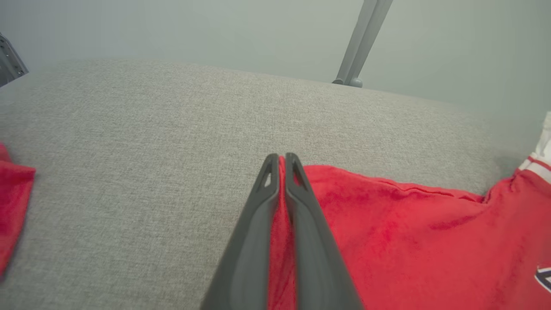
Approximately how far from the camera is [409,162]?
0.680 ft

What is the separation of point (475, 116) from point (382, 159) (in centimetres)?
25.4

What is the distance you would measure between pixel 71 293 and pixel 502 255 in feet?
0.939

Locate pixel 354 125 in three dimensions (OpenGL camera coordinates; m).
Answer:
(0.092, 0.026, -0.239)

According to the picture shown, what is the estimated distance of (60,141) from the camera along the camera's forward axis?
0.562 ft

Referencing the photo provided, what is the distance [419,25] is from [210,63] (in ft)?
1.867

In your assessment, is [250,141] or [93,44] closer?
[250,141]

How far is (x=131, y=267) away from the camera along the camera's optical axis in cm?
11.8

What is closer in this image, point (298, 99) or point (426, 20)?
point (298, 99)

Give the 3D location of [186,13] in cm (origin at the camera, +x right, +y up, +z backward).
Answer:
(-22.2, 33.8, -51.0)

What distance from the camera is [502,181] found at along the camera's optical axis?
197mm

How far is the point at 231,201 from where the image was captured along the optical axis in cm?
15.4

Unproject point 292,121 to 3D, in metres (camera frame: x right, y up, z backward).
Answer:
(0.019, 0.030, -0.228)

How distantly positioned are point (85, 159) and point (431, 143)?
1.115ft

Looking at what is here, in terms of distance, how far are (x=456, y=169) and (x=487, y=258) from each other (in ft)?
0.311

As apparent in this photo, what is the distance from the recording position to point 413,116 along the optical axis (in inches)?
11.01

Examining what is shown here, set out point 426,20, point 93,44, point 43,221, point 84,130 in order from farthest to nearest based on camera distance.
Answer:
point 93,44 → point 426,20 → point 84,130 → point 43,221

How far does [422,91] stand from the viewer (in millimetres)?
652

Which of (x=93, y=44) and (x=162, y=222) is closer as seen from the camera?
(x=162, y=222)

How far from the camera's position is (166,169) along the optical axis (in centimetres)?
16.5

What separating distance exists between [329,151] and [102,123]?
0.713 feet

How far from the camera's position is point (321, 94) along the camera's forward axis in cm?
28.9

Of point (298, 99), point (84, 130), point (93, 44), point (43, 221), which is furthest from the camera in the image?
point (93, 44)
